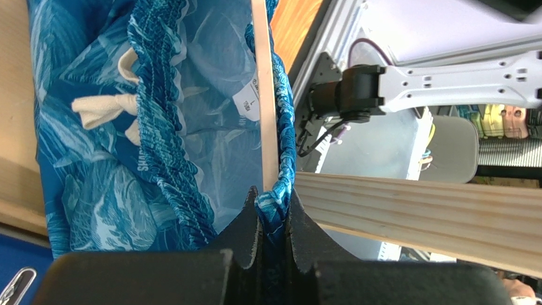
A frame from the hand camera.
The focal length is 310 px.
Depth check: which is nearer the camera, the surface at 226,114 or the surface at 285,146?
the surface at 285,146

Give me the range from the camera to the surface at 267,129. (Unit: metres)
about 0.12 meters

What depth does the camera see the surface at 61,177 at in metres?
about 0.26 meters

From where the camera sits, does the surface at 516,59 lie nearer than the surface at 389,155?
yes

